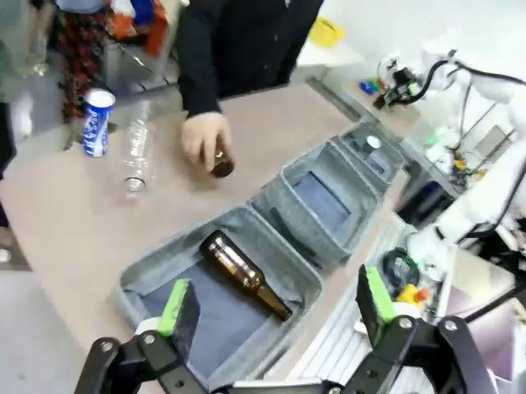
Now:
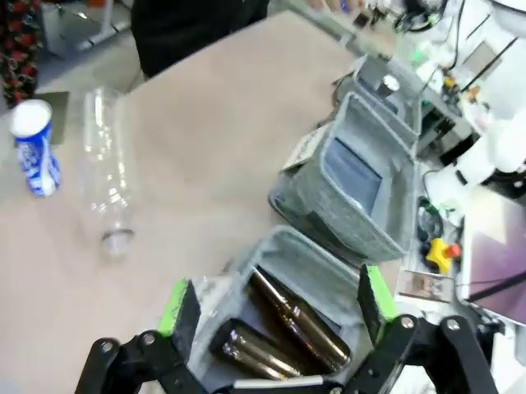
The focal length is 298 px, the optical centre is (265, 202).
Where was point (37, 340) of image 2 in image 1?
[54, 234]
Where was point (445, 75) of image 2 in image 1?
[456, 158]
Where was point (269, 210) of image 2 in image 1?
hidden
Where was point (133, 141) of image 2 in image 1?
[161, 143]
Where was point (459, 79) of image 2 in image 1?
[469, 163]
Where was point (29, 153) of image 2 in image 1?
[94, 122]
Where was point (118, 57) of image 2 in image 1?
[164, 105]
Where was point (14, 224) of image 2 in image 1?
[66, 166]
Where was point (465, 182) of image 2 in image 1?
[442, 237]
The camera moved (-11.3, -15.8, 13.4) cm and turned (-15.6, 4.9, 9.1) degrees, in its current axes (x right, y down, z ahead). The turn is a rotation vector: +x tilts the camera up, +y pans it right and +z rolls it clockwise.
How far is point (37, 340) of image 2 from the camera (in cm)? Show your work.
Match in image 1: (54, 234)
Lens distortion: too large to triangulate
Depth by eye: about 24.8 cm
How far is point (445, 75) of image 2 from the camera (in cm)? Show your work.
Match in image 1: (456, 158)
Lens distortion: too large to triangulate
Depth by eye: about 173.7 cm
